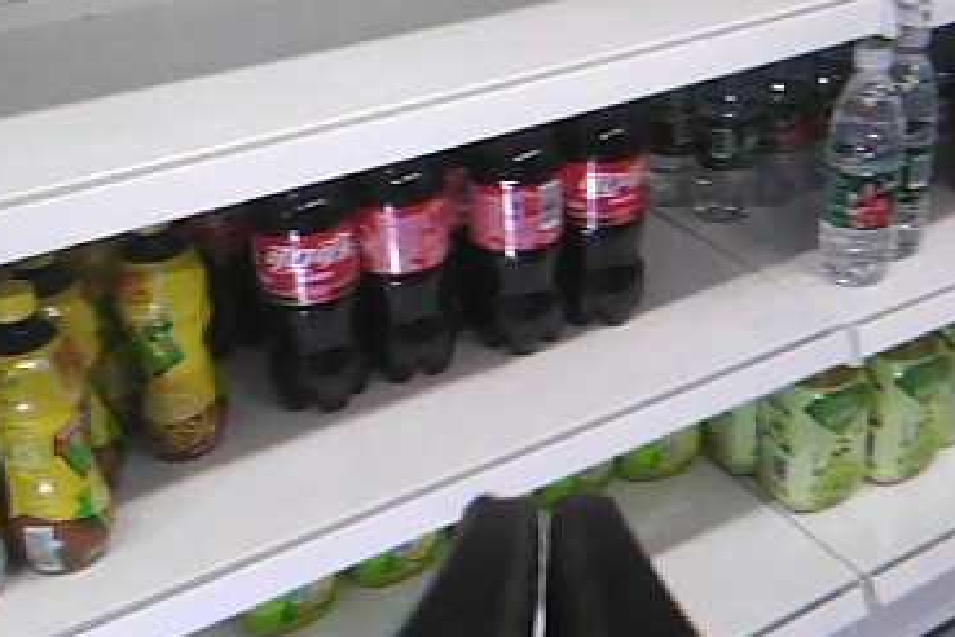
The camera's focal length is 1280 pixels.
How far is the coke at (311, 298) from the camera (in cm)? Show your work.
Actual size ≈ 6.8 cm
Endpoints: (262, 305), (352, 293)
Apparent size = √((352 − 262)² + (305 − 293)²) = 91 px
Depth = focal length × actual size / apparent size = 1280 × 6.8 / 91 = 95.6 cm
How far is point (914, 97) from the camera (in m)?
1.12
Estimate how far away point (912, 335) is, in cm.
116.4
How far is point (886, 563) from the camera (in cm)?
122.7
